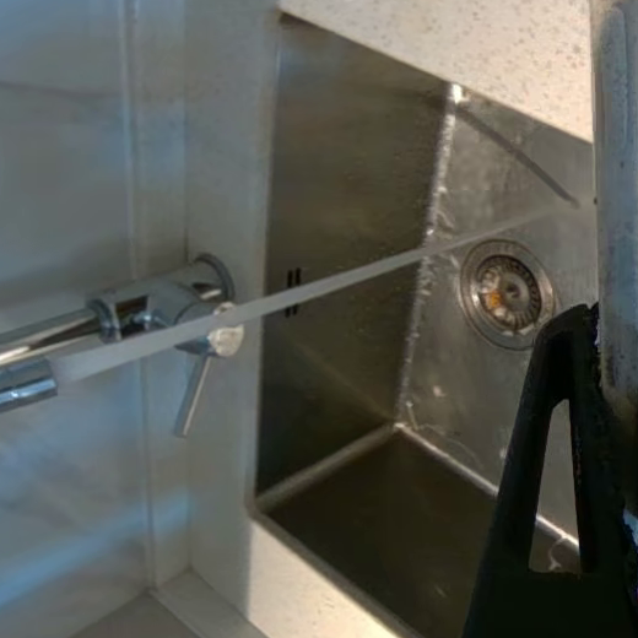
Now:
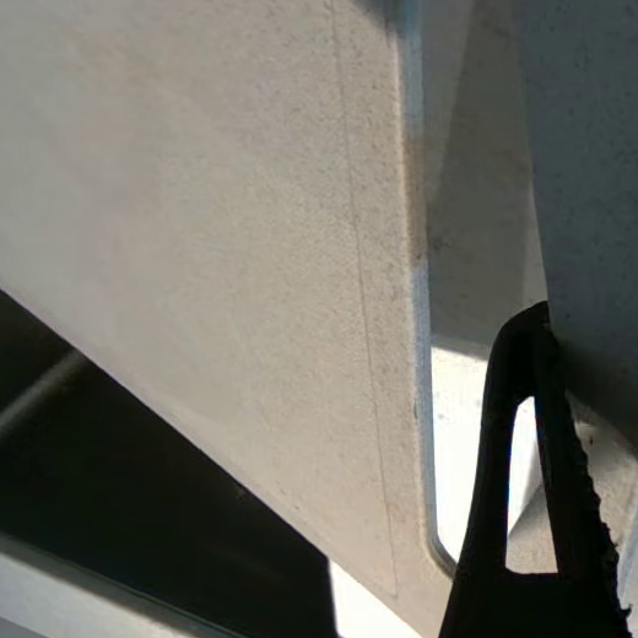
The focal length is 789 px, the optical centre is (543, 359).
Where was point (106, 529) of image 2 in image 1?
[375, 571]
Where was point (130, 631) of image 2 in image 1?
out of view
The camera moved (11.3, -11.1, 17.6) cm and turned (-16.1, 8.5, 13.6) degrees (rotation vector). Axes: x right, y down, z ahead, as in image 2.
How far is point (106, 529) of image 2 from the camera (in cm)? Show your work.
Same point in image 1: (375, 571)
Lens distortion: too large to triangulate
Estimated depth ≈ 71.4 cm
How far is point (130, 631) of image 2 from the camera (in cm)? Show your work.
Same point in image 1: out of view, so can't triangulate
Estimated depth ≈ 65.3 cm
